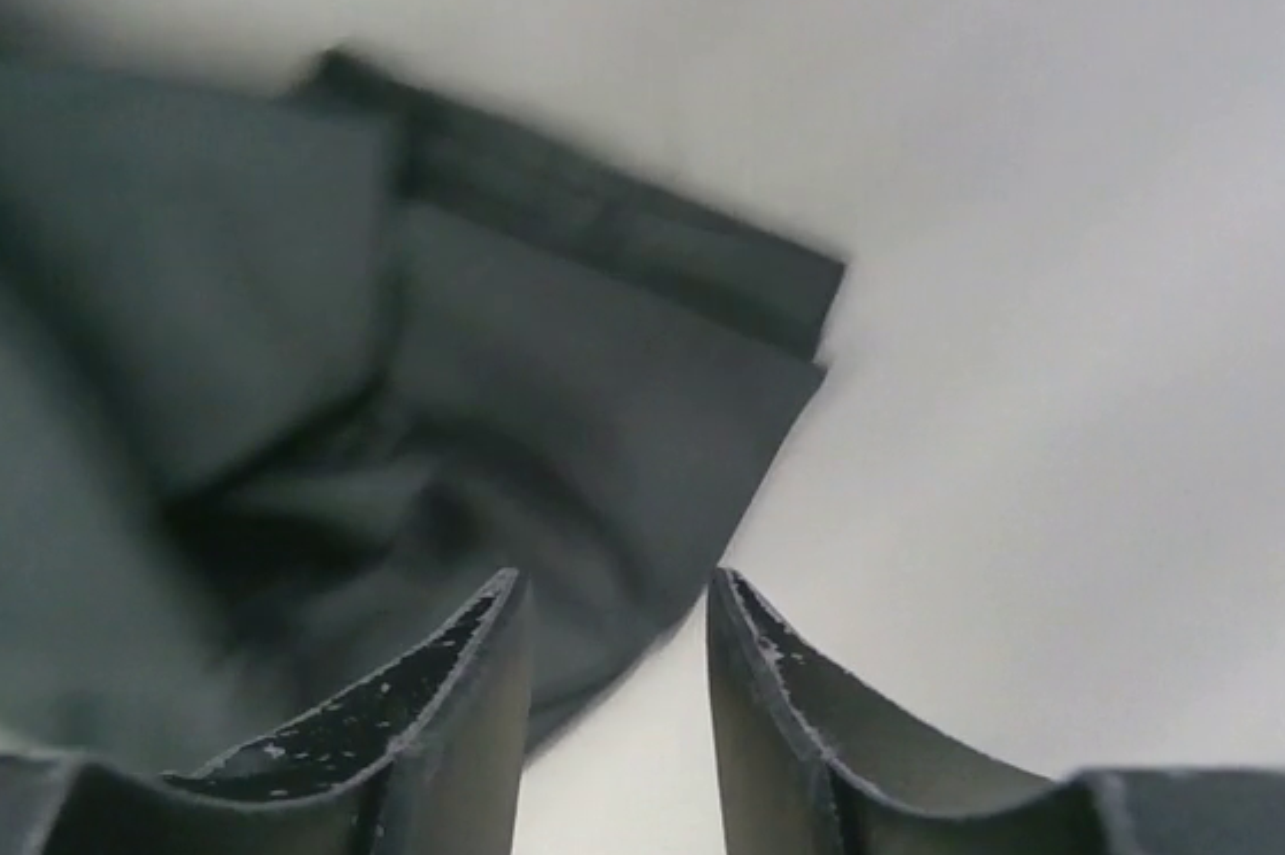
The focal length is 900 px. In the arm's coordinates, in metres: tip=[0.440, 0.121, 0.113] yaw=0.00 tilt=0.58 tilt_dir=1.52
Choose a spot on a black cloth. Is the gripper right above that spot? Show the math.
Black cloth: pixel (270, 368)
Spot straight below the gripper: (610, 439)
Offset right in the image ≈ -0.078 m
Offset up in the image ≈ 0.024 m
Image right, in the arm's axes = (cos(yaw), sin(yaw)) = (cos(0.00), sin(0.00)) = (1.000, 0.000)
Image up, in the arm's axes = (-sin(yaw), cos(yaw)) = (0.000, 1.000)
Move = offset right × image right + offset up × image up = -0.078 × (1.000, 0.000) + 0.024 × (0.000, 1.000) = (-0.078, 0.024) m
Target = tip + move = (0.440, 0.121) + (-0.078, 0.024) = (0.362, 0.145) m
Distance to move = √((-0.078)² + 0.024²) = 0.082 m
Lined up (within 0.02 m)? 0.082 ≥ 0.02, so no
